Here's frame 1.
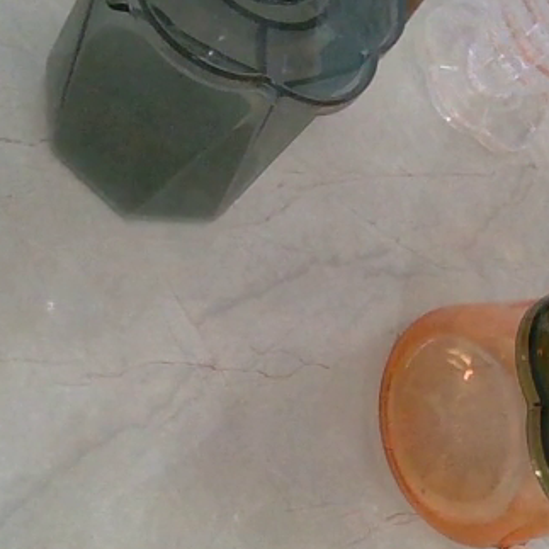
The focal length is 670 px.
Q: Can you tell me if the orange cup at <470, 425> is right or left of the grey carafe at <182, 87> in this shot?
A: right
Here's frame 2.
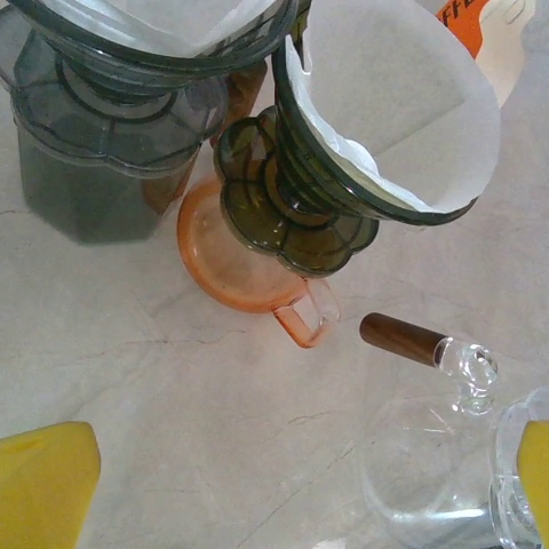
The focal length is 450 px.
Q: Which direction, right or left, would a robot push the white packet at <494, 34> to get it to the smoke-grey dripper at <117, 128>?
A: left
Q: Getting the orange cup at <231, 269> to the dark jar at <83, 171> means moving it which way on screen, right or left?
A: left
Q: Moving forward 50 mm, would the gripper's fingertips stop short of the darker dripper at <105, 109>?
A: Yes
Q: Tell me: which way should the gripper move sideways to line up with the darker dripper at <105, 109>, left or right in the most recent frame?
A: left
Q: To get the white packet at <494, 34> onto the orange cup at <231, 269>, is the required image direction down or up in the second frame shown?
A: down
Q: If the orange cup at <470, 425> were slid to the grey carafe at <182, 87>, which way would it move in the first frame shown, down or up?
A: up
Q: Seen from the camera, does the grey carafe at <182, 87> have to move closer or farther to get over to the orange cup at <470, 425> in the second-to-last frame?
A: farther
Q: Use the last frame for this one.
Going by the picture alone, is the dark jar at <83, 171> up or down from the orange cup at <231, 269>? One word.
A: up
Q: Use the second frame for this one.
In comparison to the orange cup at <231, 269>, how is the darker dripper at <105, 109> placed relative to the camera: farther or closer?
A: closer
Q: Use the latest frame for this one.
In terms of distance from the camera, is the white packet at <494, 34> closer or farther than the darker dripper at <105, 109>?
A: farther
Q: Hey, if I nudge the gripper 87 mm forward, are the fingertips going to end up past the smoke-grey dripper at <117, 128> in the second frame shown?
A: No
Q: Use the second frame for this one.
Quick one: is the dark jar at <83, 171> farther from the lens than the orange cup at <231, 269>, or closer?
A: closer
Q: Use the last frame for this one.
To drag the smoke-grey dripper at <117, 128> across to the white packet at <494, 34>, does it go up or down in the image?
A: up
